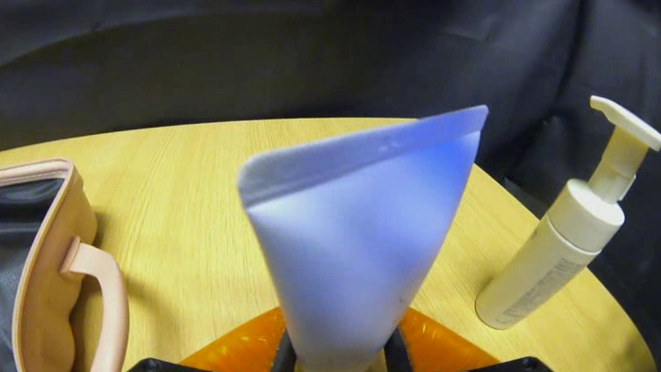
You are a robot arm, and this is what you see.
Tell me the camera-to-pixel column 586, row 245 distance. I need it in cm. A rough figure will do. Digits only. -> 10
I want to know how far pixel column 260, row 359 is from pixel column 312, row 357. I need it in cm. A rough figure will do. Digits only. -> 2
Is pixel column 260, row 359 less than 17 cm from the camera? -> yep
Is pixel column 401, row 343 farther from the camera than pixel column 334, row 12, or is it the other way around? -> pixel column 334, row 12
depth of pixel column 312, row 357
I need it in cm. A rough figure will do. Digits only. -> 10
